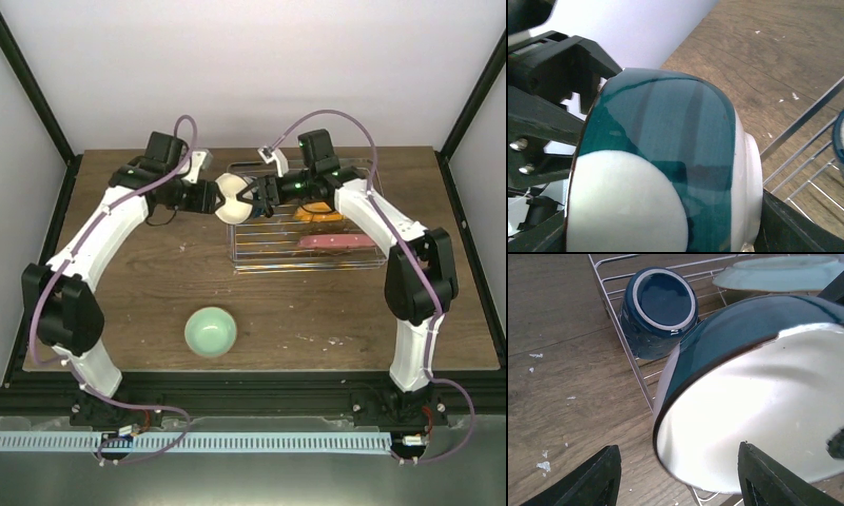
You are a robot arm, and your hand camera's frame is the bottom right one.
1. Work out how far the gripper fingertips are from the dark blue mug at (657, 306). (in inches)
about 6.6 in
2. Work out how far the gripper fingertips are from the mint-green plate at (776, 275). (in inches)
about 10.2 in
